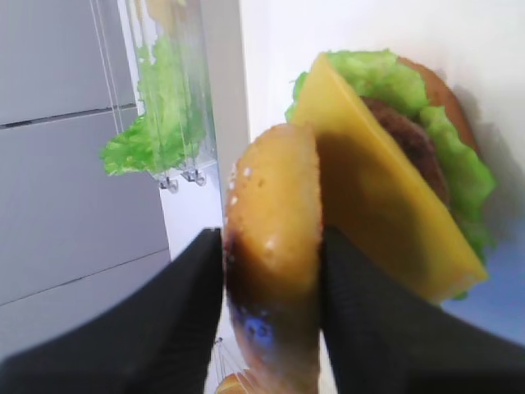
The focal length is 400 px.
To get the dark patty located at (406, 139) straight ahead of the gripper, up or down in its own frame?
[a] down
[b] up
[b] up
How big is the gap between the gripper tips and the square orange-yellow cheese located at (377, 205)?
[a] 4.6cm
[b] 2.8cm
[a] 4.6cm
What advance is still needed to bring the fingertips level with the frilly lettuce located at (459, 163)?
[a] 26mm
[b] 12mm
[a] 26mm
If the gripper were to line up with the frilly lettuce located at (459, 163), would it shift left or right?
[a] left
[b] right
[b] right
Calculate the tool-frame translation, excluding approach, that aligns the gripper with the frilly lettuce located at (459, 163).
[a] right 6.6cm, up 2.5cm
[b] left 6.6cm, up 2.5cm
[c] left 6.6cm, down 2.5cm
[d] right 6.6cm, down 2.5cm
[a] right 6.6cm, up 2.5cm
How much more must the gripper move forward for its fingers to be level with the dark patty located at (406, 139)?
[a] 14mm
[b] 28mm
[b] 28mm
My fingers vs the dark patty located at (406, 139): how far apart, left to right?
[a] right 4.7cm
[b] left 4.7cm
[a] right 4.7cm
